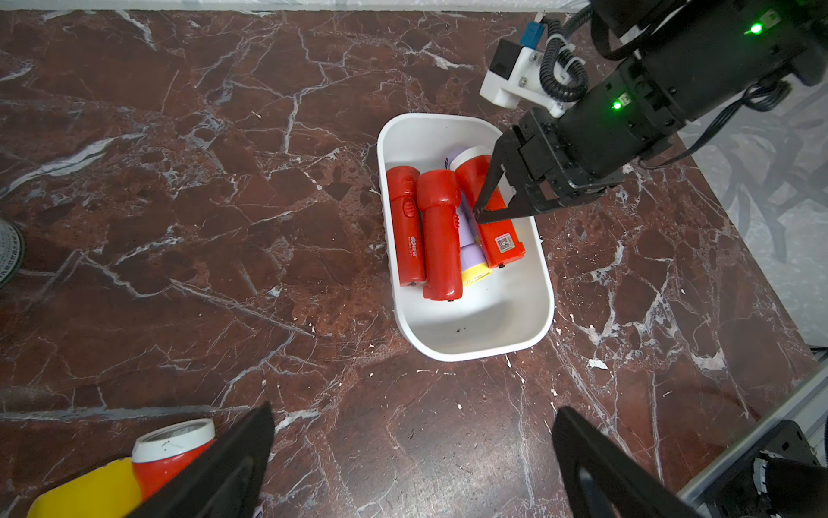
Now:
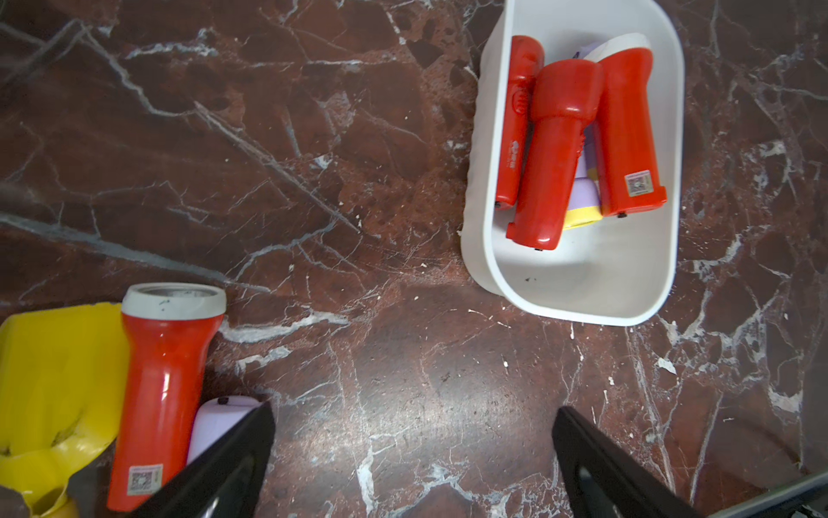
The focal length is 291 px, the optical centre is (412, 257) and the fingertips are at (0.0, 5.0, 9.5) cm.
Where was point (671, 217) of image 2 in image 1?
[539, 255]
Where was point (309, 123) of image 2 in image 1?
[260, 267]
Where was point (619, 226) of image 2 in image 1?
[515, 267]
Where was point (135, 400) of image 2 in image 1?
out of view
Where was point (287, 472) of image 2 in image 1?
out of view
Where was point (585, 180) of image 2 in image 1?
[473, 245]
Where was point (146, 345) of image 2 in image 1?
[154, 485]
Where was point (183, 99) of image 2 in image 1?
[161, 280]
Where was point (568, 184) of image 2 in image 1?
[456, 255]
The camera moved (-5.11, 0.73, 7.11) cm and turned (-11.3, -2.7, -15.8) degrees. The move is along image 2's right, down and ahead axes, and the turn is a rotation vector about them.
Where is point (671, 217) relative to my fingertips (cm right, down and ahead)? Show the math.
In image 1: (539, 255)
Lens distortion: small
Corrected for the turn = (539, 255) rotated by (11.3, 2.7, 15.8) degrees = (560, 235)
Shift in x = 560 - 671 = -111 px
Pixels from centre = 560 - 412 = 148 px
Depth = (focal length * move right - pixels from centre * move ahead) / shift = (291 * (-5.11) - 148 * 7.11) / (-111) = (-1487.01 - 1052.28) / (-111) = -2539.29 / (-111) = 22.9 cm
Right of the camera: about 20.4 cm
Down from the camera: about -2.9 cm
Offset = (right, down, depth) - fingertips = (20.4, -2.9, 22.9) - (0.0, 5.0, 9.5) = (20.4, -7.9, 13.4) cm
If I closed now, would that point be between the fingertips? no
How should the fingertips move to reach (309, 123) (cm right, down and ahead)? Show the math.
In image 1: (260, 267)
Lens distortion: small, but non-square pixels can throw off triangulation
Depth by eye: about 22.3 cm
Right of the camera: about -7.9 cm
Down from the camera: about -9.6 cm
Offset = (right, down, depth) - fingertips = (-7.9, -9.6, 22.3) - (0.0, 5.0, 9.5) = (-7.9, -14.6, 12.8) cm
If I closed now, would that point be between the fingertips? no
